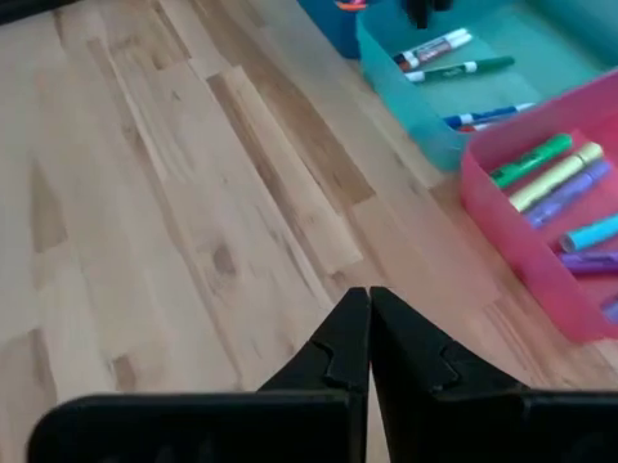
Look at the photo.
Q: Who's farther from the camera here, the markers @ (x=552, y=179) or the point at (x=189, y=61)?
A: The point at (x=189, y=61)
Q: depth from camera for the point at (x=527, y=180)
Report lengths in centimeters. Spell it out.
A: Thirty-eight centimetres
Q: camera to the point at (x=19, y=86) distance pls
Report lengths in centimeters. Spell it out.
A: Forty-nine centimetres
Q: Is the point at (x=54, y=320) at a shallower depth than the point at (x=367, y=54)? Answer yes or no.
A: Yes
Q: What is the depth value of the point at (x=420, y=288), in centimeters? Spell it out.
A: Thirty-five centimetres
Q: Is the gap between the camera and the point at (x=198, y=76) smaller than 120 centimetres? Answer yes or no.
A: Yes
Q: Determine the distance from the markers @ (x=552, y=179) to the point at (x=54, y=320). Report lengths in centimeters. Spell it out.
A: Forty-five centimetres
